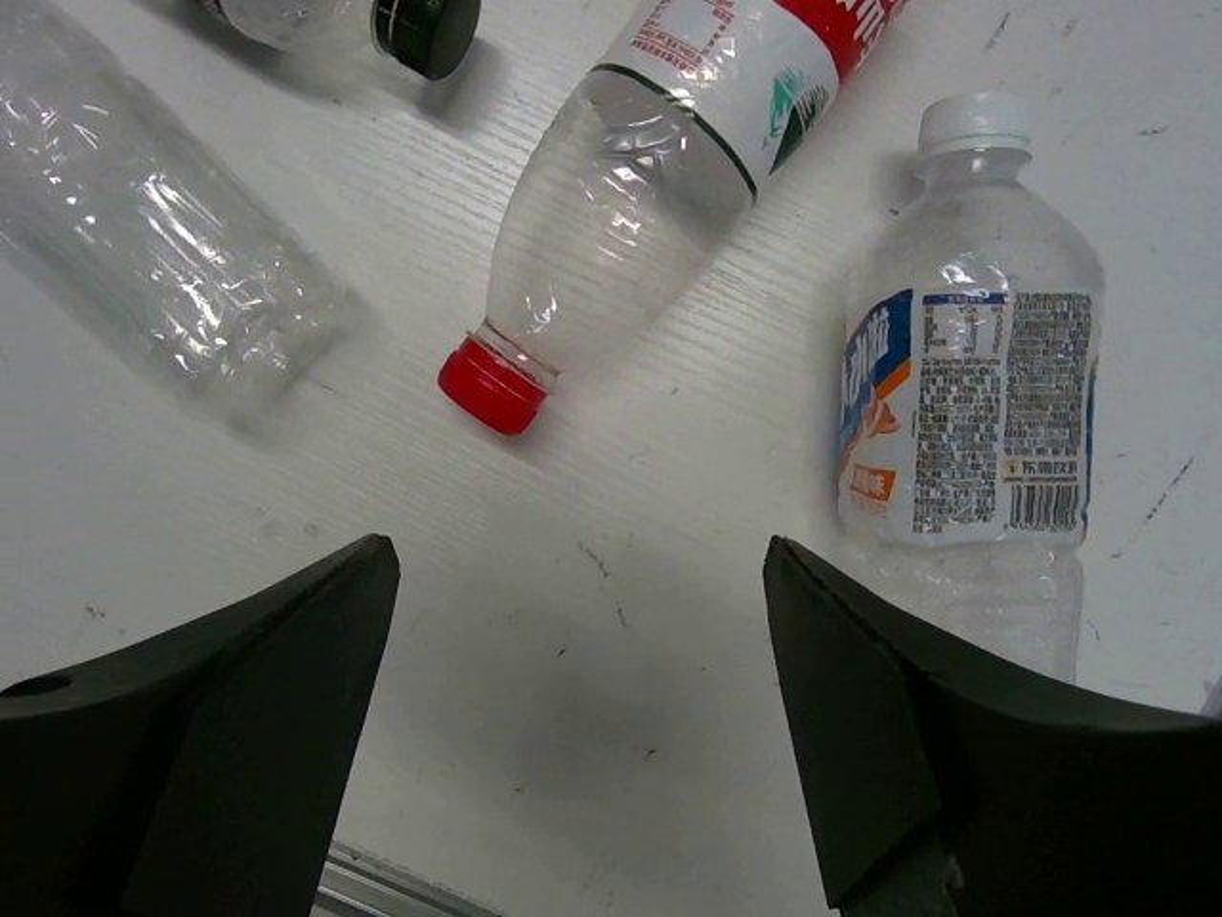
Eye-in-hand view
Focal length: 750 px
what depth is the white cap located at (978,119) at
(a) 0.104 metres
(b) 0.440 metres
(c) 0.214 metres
c

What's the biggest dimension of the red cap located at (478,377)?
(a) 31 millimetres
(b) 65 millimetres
a

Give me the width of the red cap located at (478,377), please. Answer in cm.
1.9 centimetres

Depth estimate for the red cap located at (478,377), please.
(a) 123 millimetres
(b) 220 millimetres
b

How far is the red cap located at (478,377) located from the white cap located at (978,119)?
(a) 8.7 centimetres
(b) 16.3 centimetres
b

